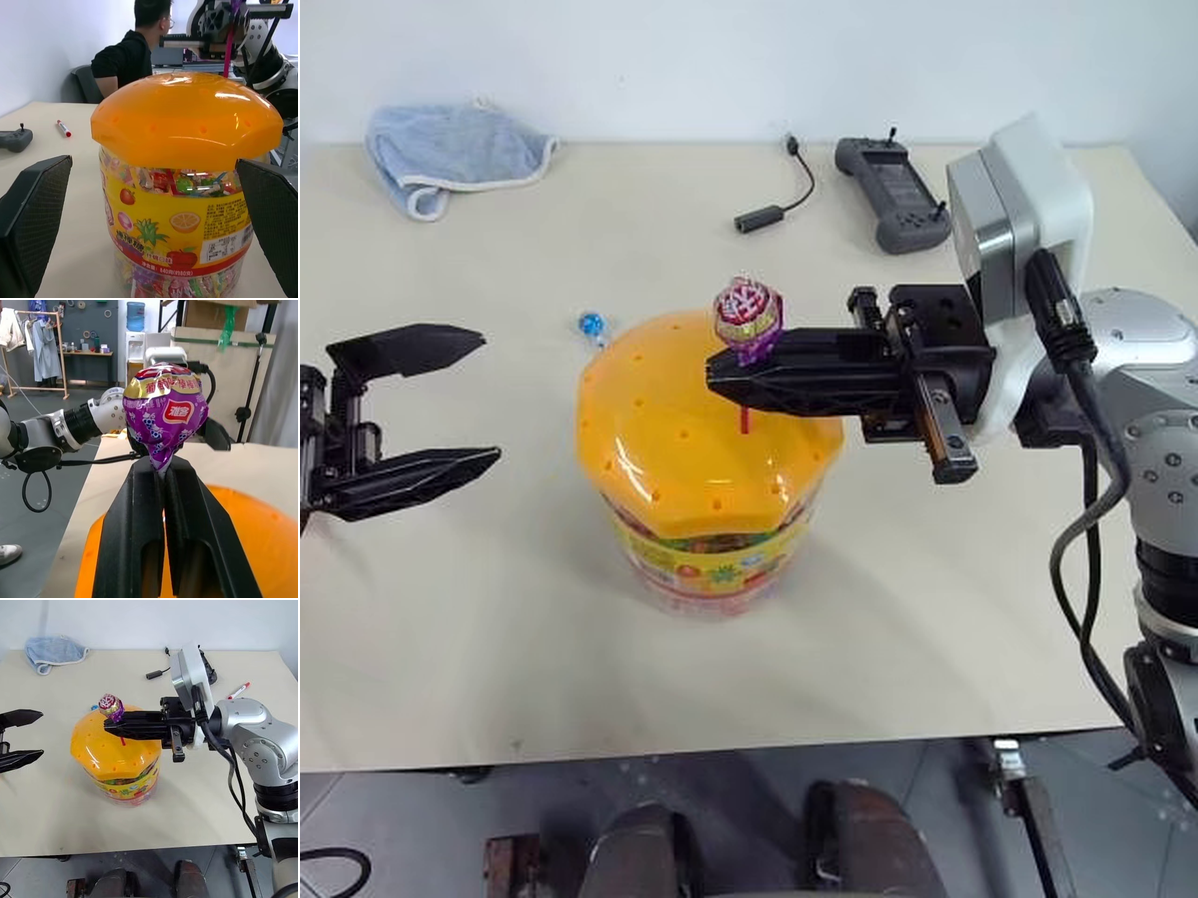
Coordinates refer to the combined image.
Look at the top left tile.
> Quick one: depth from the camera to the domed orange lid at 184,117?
5 inches.
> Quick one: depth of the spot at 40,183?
3 inches.
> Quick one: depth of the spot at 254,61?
14 inches.
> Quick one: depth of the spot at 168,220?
6 inches.
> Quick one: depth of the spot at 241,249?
7 inches.
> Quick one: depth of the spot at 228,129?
5 inches.
